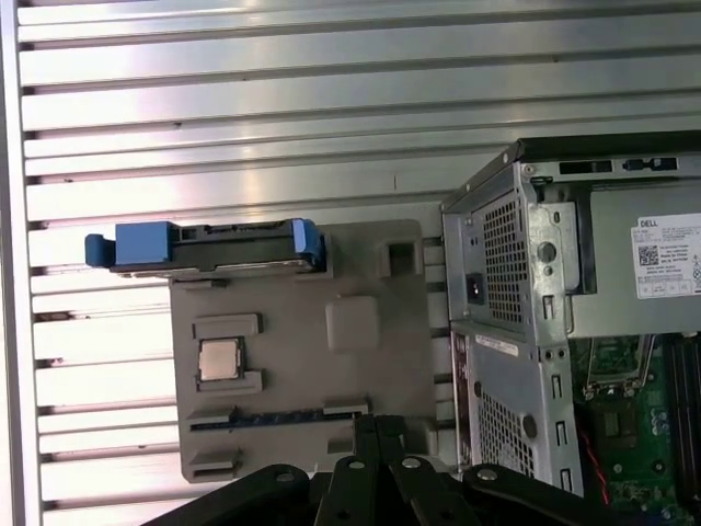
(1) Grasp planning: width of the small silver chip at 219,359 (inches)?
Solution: 1.3
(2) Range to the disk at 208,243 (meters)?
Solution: 0.223
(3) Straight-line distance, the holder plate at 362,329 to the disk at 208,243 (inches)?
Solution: 3.6
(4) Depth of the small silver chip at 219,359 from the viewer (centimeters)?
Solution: 35.6
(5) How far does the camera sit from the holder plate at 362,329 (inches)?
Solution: 9.2
